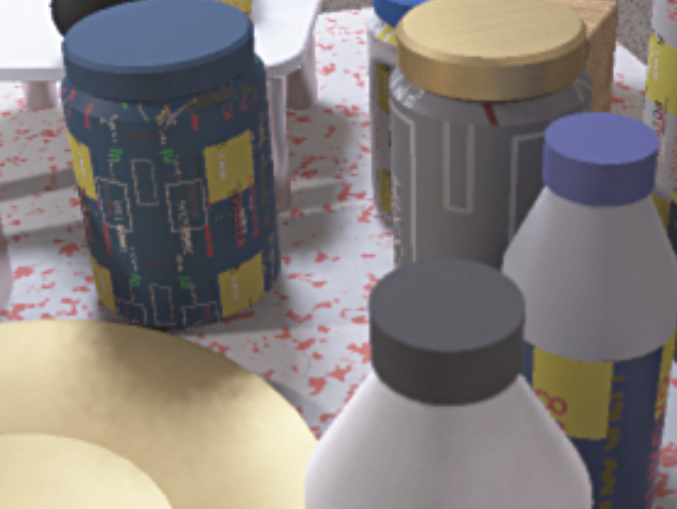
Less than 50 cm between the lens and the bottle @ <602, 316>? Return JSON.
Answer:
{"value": true}
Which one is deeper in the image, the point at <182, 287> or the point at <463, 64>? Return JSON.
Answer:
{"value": "point at <182, 287>"}
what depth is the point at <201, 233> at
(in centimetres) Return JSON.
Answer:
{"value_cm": 43.5}
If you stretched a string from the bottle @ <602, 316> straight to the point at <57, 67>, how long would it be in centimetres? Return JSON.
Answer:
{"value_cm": 30.2}
